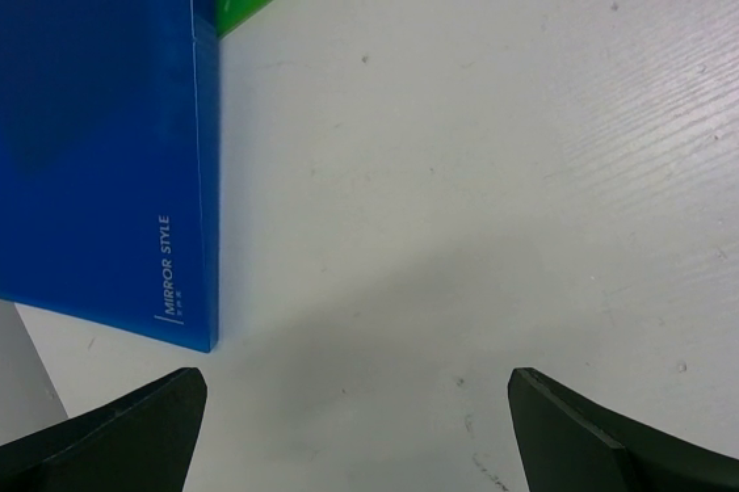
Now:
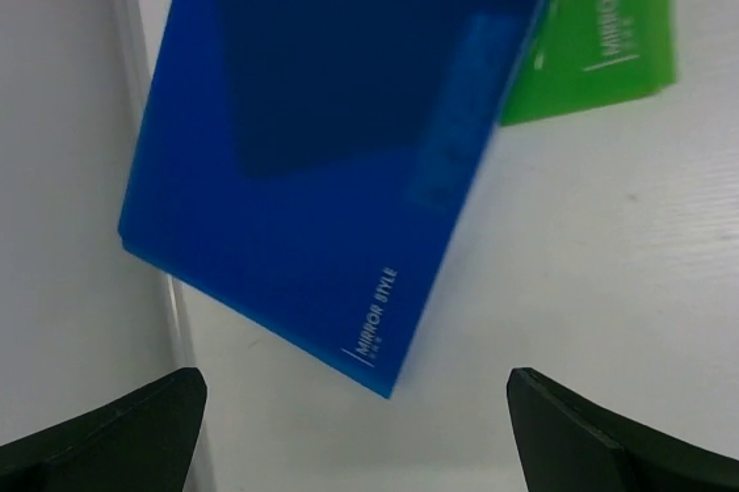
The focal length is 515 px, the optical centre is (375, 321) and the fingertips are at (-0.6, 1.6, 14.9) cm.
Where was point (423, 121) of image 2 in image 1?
[144, 51]
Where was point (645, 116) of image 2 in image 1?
out of view
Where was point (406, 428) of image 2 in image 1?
[244, 381]
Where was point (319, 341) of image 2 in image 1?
[133, 316]
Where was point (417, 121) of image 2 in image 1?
[140, 54]
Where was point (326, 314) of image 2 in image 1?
[129, 285]
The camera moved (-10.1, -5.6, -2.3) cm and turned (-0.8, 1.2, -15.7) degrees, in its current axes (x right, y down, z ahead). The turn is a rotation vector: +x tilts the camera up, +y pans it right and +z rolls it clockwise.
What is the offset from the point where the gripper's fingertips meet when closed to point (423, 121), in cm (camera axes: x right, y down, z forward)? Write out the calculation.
Match in image 1: (144, 51)
Lens distortion: small
Without the rotation = (144, 51) rotated by (0.8, -1.2, 15.7) degrees = (213, -15)
Disparity in x = 213 - 423 = -210 px
Pixels from centre = 213 - 375 = -162 px
Depth = (focal length * move right - pixels from centre * move ahead) / disparity = (515 * (-10.1) - (-162) * (-2.3)) / (-210) = (-5201.5 - 372.6) / (-210) = -5574.1 / (-210) = 26.5 cm
Right of the camera = (x - centre x) * depth / focal length = (423 - 375) * 26.5 / 515 = 2.5 cm
Down from the camera = (y - centre y) * depth / focal length = (121 - 321) * 26.5 / 515 = -10.3 cm
From the fingertips = (right, down, depth) - fingertips = (2.5, -10.3, 26.5) - (-0.6, 1.6, 14.9) = (3.1, -11.9, 11.6) cm
Between the fingers? no
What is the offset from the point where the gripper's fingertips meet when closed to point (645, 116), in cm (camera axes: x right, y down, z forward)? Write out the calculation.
Match in image 1: out of view, so can't triangulate
Depth: about 23.7 cm
Right of the camera: about 12.6 cm
Down from the camera: about -9.6 cm
From the fingertips = (right, down, depth) - fingertips = (12.6, -9.6, 23.7) - (-0.6, 1.6, 14.9) = (13.2, -11.2, 8.8) cm
Between the fingers? no
